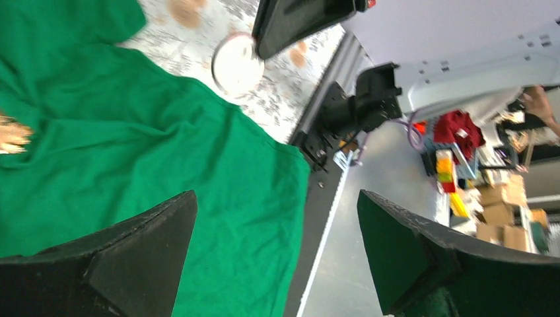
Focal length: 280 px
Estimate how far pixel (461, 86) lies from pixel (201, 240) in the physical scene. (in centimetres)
39.5 cm
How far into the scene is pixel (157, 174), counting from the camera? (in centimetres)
30.5 cm
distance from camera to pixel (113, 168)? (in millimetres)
277 mm
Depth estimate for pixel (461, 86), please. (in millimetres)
388 mm
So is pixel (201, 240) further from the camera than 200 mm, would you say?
Yep
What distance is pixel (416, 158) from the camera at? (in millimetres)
787 mm
